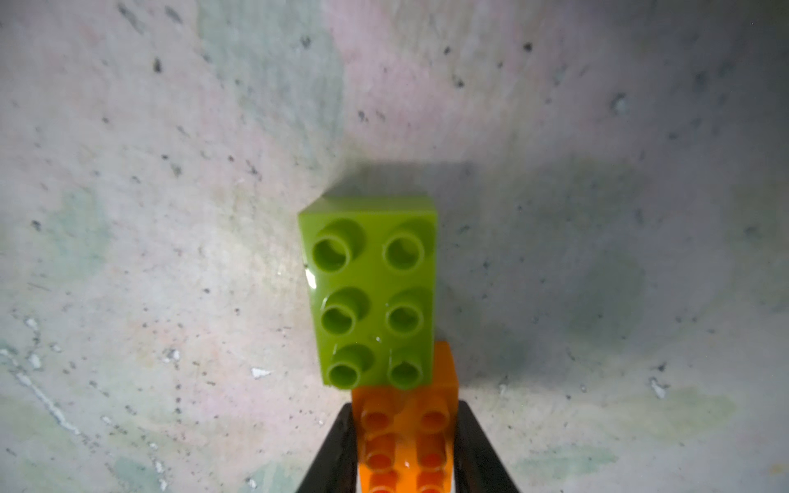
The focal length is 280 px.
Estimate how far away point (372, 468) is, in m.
0.080
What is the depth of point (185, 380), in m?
0.104
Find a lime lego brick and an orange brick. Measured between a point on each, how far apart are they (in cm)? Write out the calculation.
Lime lego brick: at (354, 293), depth ≈ 6.7 cm
Orange brick: at (404, 420), depth ≈ 8.0 cm
Gap across the image ≈ 3.8 cm
Depth gap = 8.0 − 6.7 = 1.3 cm
Distance = √(gap across the image² + depth gap²) = √(3.8² + 1.3²) = 4.0 cm
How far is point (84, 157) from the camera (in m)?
0.076
